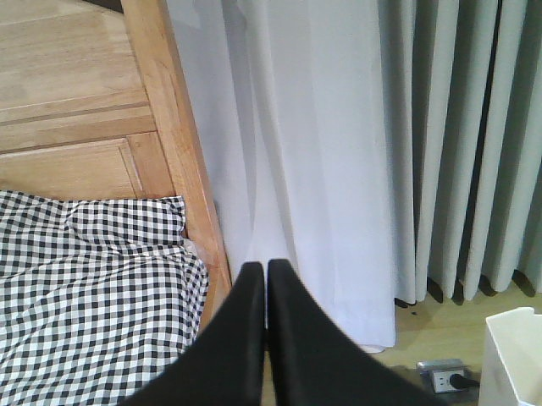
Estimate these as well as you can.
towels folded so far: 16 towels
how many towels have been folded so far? 16 towels
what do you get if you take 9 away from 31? 31 minus 9 is 22.
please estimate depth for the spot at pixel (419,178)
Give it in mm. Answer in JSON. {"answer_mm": 1087}
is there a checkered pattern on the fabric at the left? yes, there is
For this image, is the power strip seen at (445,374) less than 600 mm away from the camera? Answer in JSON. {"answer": false}
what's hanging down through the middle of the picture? it's a sheer white curtain.
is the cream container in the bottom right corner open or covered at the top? it looks open at the top.
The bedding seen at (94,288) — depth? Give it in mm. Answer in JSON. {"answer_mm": 723}
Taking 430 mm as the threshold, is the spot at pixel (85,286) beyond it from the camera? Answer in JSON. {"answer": true}
